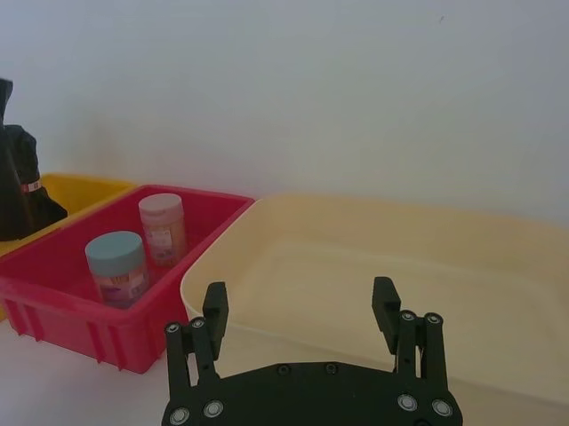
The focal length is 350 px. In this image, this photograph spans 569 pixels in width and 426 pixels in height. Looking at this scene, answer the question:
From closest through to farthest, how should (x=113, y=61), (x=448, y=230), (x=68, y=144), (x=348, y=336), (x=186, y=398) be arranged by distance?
(x=186, y=398), (x=348, y=336), (x=448, y=230), (x=113, y=61), (x=68, y=144)

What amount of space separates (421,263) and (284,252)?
17.5 centimetres

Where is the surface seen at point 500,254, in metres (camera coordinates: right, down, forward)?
(0.252, 0.049, 0.408)

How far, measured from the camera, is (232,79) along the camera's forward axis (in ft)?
1.42

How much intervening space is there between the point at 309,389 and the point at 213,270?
0.785ft

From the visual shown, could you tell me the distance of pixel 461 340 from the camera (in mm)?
333

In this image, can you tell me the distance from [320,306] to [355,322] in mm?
41

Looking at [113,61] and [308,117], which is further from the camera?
[113,61]

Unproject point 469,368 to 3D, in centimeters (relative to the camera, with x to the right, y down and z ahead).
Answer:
(16.2, 13.8, 30.5)

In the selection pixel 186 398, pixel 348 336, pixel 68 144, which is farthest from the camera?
pixel 68 144

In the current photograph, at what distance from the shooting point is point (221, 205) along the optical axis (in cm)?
46.8

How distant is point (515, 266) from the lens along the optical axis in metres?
0.41

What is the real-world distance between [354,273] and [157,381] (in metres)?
0.24

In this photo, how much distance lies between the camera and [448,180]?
1.362 ft

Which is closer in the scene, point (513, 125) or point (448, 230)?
point (513, 125)

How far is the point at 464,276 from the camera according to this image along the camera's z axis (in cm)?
41.4

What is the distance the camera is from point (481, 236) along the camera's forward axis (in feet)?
1.35

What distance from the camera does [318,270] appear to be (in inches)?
17.02

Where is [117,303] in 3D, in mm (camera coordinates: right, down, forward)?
(-157, 84, 324)

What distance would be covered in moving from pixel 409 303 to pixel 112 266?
0.30 m

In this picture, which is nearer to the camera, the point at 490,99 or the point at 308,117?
the point at 490,99

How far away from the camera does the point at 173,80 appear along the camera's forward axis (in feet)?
1.49

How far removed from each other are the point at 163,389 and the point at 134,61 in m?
0.40
